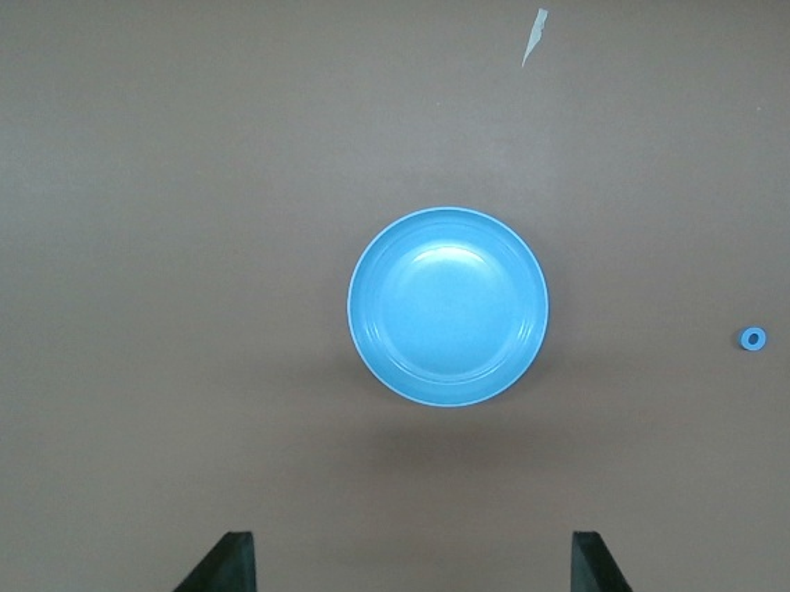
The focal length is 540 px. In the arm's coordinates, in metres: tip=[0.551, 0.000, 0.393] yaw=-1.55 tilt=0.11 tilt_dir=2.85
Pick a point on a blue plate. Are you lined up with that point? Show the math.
Blue plate: pixel (449, 302)
Spot straight below the gripper: (451, 325)
Gap right in the image ≈ -0.002 m
Gap up in the image ≈ 0.024 m
Image right, in the arm's axes = (cos(yaw), sin(yaw)) = (cos(-1.55), sin(-1.55)) = (0.021, -1.000)
Image up, in the arm's axes = (-sin(yaw), cos(yaw)) = (1.000, 0.021)
Move = gap right × image right + gap up × image up = -0.002 × (0.021, -1.000) + 0.024 × (1.000, 0.021) = (0.024, 0.003) m
New position = tip + move = (0.551, 0.000) + (0.024, 0.003) = (0.575, 0.003) m
Length of the move = √(0.024² + 0.003²) = 0.024 m
Lined up (within 0.02 m)? 0.024 ≥ 0.02, so no
